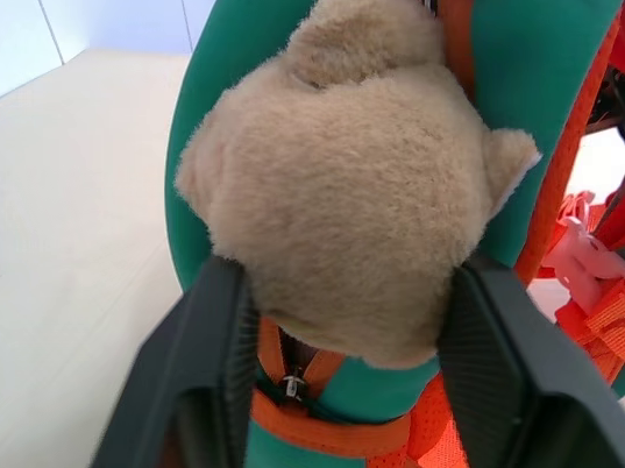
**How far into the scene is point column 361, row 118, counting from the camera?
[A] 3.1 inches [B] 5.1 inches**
A

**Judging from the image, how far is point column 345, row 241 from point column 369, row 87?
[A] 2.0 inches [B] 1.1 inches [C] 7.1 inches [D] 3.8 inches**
B

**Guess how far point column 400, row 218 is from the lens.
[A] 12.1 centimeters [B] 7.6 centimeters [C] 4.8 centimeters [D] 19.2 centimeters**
B

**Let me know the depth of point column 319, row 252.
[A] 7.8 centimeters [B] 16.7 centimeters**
A

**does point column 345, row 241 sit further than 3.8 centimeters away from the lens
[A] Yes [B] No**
A

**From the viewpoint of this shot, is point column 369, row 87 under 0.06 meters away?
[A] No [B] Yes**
A

